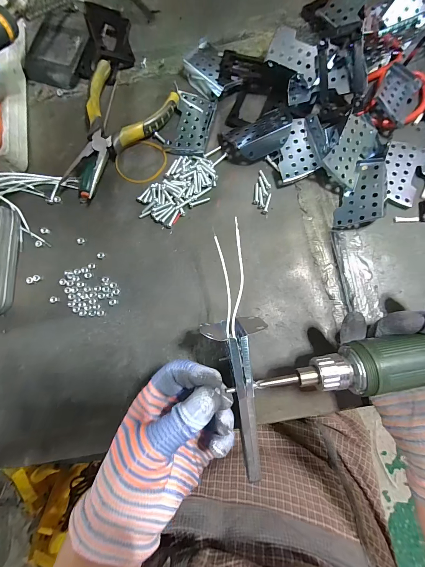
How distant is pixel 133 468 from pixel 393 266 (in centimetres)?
29.2

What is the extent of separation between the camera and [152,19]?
33.5 cm

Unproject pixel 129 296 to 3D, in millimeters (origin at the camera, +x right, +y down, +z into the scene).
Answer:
(-85, 13, 277)

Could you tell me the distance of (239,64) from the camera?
311 mm

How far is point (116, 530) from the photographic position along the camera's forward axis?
17.6cm

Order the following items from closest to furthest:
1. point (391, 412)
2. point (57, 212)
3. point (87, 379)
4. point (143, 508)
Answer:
point (143, 508)
point (391, 412)
point (87, 379)
point (57, 212)

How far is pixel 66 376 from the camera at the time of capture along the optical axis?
0.886ft

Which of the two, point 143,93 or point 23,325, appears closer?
point 23,325

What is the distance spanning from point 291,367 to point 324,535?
168mm

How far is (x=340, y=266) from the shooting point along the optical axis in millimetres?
274

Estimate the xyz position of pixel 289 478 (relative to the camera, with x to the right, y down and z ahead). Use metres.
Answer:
(0.089, 0.225, 0.313)

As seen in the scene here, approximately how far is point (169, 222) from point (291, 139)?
15.8 centimetres

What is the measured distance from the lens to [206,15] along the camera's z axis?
336 mm

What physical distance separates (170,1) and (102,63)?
0.135 metres

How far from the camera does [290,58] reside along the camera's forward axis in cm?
29.1

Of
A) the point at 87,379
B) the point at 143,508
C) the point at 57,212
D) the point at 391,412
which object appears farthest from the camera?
the point at 57,212

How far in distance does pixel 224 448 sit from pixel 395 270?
0.236m

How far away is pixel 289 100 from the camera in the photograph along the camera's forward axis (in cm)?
30.5

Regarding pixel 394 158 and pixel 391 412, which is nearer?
pixel 391 412

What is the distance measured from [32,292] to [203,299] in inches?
7.08

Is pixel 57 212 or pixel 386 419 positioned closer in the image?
pixel 386 419

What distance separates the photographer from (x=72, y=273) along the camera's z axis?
280 mm

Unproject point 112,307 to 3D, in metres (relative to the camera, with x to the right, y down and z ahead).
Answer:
(-0.103, 0.025, 0.277)
